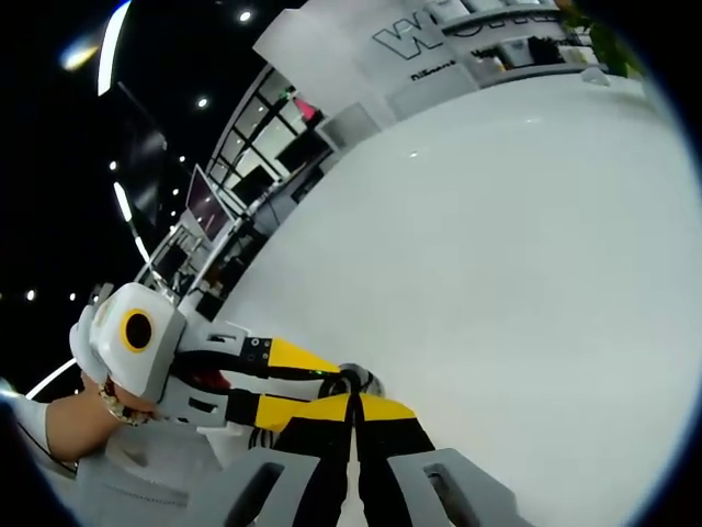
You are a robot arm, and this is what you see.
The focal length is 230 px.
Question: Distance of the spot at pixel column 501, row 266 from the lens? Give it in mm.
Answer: ~140 mm

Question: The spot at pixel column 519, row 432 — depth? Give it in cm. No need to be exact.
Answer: ~7 cm

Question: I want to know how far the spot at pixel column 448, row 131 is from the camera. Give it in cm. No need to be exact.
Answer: ~40 cm

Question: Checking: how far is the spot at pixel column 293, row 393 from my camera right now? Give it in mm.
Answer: ~185 mm

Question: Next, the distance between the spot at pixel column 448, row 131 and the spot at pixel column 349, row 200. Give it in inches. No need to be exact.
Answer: ~11 in

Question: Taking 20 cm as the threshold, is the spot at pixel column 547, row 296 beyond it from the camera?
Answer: no

